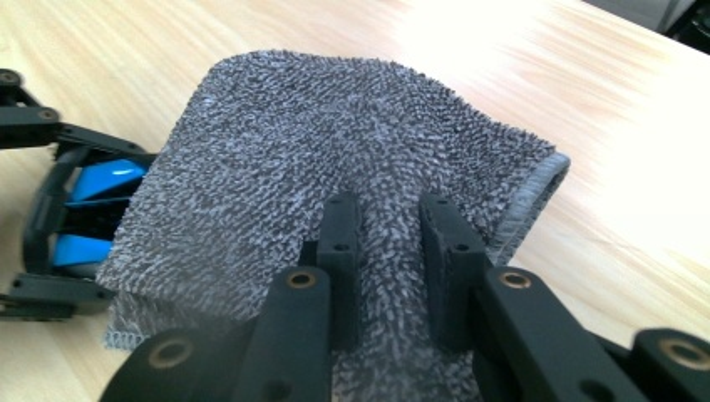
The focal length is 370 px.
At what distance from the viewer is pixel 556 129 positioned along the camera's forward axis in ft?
0.734

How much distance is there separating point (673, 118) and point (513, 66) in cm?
10.4

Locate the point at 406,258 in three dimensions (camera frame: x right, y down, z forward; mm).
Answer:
(13, 14, 90)

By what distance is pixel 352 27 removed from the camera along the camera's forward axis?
0.272 meters

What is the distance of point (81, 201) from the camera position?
0.546 ft

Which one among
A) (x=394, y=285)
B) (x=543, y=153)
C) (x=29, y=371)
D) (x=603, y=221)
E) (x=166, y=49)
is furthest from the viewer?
(x=166, y=49)

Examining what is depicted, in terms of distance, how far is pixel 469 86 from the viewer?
0.242 m

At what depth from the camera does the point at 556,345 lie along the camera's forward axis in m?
0.051

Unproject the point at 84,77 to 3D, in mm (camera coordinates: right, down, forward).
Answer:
(-183, -83, 245)

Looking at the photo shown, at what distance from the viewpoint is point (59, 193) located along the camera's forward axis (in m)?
0.165

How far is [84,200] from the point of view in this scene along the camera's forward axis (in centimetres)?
16.8

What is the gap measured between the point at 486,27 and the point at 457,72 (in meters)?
0.057

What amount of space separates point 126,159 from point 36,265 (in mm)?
58

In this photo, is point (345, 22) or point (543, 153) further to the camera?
point (345, 22)

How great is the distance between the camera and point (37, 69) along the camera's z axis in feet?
0.817

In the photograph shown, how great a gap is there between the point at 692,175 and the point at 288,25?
0.278m

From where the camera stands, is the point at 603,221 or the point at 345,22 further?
the point at 345,22

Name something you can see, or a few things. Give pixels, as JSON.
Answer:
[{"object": "grey cloth", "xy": [335, 151]}]
